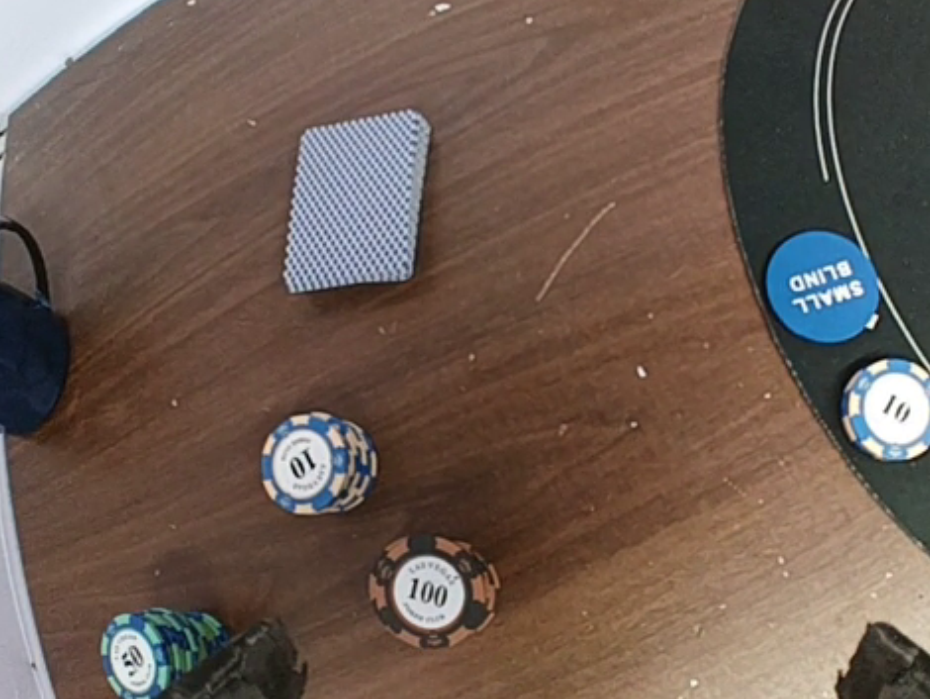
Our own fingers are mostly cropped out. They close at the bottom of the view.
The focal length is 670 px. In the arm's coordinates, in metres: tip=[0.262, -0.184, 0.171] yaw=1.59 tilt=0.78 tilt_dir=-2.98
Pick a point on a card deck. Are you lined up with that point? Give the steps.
Card deck: pixel (357, 199)
Spot straight below the gripper: (626, 603)
Error right in the image ≈ -0.120 m
Error up in the image ≈ 0.173 m
Image right, in the arm's axes = (cos(yaw), sin(yaw)) = (cos(1.59), sin(1.59)) = (-0.019, 1.000)
Image up, in the arm's axes = (-sin(yaw), cos(yaw)) = (-1.000, -0.019)
Move = error right × image right + error up × image up = -0.120 × (-0.019, 1.000) + 0.173 × (-1.000, -0.019) = (-0.171, -0.123) m
Target = tip + move = (0.262, -0.184) + (-0.171, -0.123) = (0.091, -0.307) m
Length of the move = √((-0.171)² + (-0.123)²) = 0.211 m
Lined up (within 0.02 m)? 0.211 ≥ 0.02, so no
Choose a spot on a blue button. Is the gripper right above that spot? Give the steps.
Blue button: pixel (824, 286)
Spot straight below the gripper: (626, 603)
Error right in the image ≈ 0.084 m
Error up in the image ≈ 0.123 m
Image right, in the arm's axes = (cos(yaw), sin(yaw)) = (cos(1.59), sin(1.59)) = (-0.019, 1.000)
Image up, in the arm's axes = (-sin(yaw), cos(yaw)) = (-1.000, -0.019)
Move = error right × image right + error up × image up = 0.084 × (-0.019, 1.000) + 0.123 × (-1.000, -0.019) = (-0.125, 0.082) m
Target = tip + move = (0.262, -0.184) + (-0.125, 0.082) = (0.137, -0.102) m
Length of the move = √((-0.125)² + 0.082²) = 0.149 m
Lined up (within 0.02 m)? 0.149 ≥ 0.02, so no
